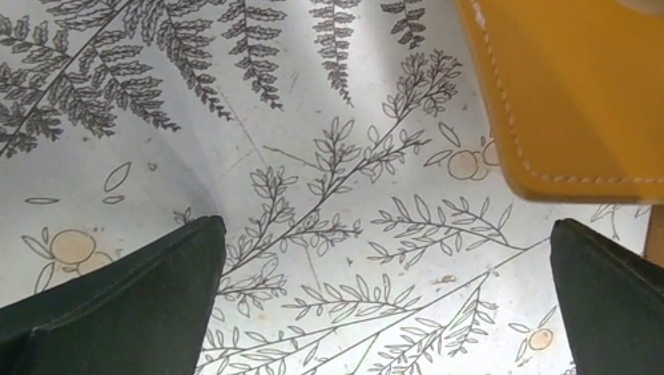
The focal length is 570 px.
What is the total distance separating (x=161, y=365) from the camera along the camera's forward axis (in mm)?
116

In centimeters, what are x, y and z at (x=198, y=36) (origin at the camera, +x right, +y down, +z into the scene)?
(-3.1, -3.5, 13.6)

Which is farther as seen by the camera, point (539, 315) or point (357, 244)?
point (539, 315)

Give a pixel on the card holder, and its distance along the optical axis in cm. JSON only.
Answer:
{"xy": [655, 96], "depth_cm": 11.3}

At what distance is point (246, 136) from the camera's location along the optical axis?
148 mm

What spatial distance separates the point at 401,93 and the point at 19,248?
10.2cm

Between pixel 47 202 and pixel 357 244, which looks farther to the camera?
pixel 357 244

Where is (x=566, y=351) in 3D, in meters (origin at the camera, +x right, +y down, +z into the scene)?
(0.084, 0.059, 0.201)

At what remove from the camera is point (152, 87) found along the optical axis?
139 mm

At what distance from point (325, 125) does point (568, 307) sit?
0.246 feet

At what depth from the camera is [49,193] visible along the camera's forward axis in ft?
0.475

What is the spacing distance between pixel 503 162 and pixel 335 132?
0.202ft

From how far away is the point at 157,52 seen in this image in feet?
0.446

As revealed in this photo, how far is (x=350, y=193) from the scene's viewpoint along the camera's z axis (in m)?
0.159

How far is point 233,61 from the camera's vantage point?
140mm

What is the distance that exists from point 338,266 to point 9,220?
0.273ft

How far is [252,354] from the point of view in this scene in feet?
0.572

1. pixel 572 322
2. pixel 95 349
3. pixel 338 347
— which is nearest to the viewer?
pixel 95 349
